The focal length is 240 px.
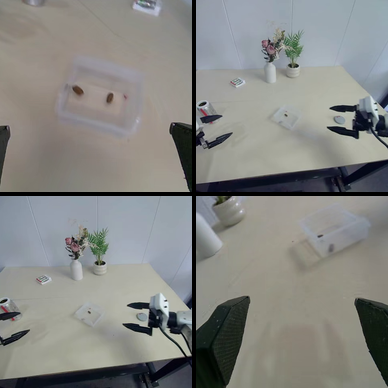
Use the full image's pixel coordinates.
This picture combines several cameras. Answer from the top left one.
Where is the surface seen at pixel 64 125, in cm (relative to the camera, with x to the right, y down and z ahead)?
(-3.9, 3.7, 29.1)

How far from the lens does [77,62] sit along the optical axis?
0.402 m

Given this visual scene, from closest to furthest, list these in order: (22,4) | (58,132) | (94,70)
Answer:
(58,132) < (94,70) < (22,4)

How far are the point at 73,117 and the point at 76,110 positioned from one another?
0.062 feet

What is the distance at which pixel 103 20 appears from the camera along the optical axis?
1.815ft

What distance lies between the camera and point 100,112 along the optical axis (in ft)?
1.070

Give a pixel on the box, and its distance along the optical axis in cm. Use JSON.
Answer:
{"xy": [101, 102], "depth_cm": 34.2}

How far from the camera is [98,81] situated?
0.375 meters

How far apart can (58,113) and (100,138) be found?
62mm

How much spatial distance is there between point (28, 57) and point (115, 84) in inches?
5.76

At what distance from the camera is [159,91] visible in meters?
0.392

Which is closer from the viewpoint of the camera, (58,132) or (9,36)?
(58,132)

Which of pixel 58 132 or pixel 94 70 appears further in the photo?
pixel 94 70

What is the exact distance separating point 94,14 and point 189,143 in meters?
0.521

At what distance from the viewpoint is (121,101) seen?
0.353m

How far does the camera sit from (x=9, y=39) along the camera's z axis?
40.7 cm

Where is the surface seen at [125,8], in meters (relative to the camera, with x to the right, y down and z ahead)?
(0.075, -0.224, 0.638)

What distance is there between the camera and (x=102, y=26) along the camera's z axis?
0.528 metres
